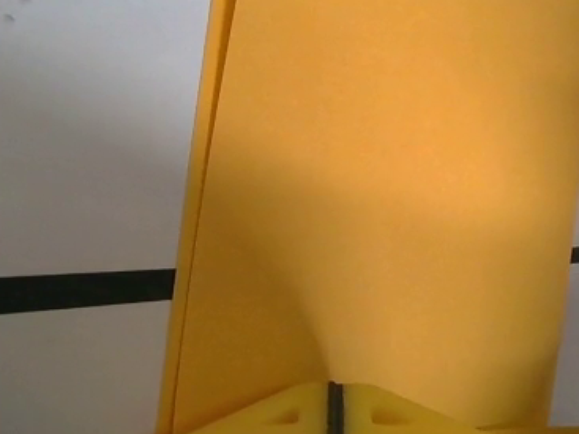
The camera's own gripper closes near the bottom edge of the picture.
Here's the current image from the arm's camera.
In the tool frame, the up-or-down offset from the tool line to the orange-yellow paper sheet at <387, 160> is three centimetres up.
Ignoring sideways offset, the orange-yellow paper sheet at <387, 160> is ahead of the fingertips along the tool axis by three centimetres.
